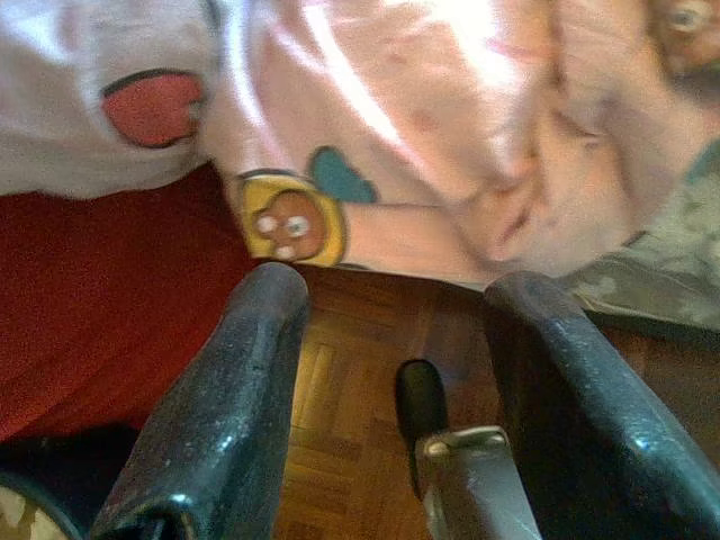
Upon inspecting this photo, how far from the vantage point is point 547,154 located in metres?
0.244

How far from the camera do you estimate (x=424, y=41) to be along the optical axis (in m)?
0.252

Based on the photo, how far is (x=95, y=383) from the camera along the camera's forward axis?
446mm

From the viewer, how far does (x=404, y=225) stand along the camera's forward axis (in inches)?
11.73

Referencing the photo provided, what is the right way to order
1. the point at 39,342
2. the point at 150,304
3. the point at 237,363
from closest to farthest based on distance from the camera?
the point at 237,363 → the point at 39,342 → the point at 150,304

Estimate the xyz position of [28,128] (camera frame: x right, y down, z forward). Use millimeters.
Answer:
(-174, -74, 236)

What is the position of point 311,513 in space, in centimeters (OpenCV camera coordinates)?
(-7.1, 34.2, 63.6)

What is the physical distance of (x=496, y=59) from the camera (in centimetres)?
24.5

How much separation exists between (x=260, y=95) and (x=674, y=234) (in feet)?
0.904

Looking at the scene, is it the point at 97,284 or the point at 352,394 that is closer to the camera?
the point at 97,284

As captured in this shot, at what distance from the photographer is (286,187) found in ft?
0.951

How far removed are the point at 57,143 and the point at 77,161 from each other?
0.015 meters

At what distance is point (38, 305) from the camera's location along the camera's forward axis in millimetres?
342

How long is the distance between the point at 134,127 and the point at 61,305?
18.7cm

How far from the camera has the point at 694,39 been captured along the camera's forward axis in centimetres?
19.0

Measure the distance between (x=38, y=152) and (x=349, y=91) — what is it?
0.174 meters

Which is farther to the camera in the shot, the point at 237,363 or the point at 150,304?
the point at 150,304

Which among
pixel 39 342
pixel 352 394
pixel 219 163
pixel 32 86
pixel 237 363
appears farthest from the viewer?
pixel 352 394

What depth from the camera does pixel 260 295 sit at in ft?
0.277

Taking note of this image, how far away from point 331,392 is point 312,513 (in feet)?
0.552

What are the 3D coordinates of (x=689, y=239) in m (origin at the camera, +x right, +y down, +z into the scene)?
(0.211, -0.020, 0.290)

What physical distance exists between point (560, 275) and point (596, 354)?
23.3 cm

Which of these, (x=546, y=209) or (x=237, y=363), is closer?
(x=237, y=363)
